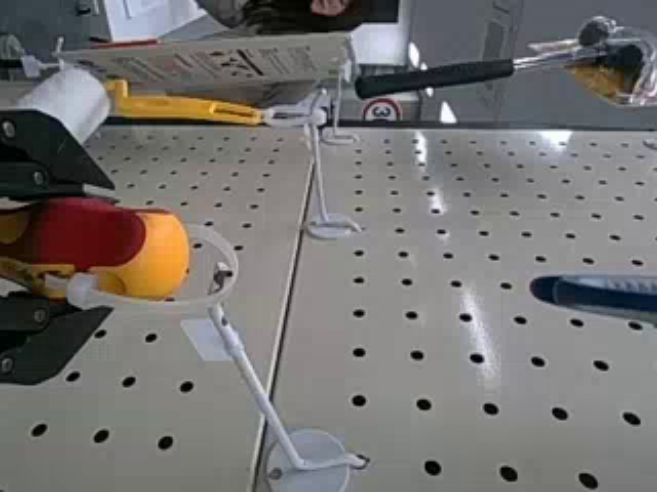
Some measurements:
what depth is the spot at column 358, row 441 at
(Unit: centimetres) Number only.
18.8
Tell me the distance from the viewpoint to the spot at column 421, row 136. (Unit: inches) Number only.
18.8
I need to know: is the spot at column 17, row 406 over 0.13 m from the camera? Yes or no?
yes
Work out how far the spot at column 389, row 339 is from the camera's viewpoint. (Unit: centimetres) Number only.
23.6
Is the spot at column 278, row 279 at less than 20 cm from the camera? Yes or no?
no
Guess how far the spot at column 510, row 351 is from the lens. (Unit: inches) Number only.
9.1
